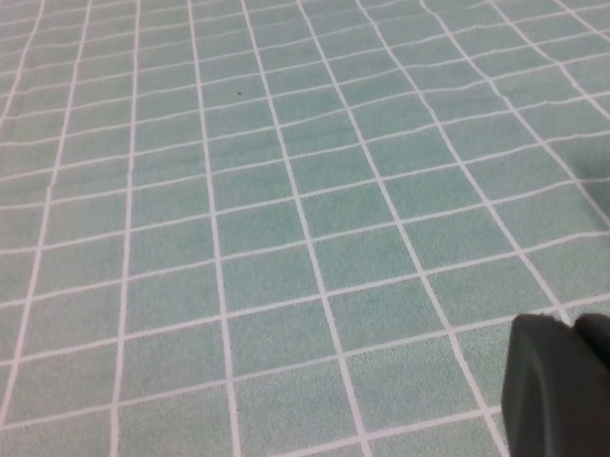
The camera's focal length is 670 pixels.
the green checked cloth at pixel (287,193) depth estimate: 38 cm
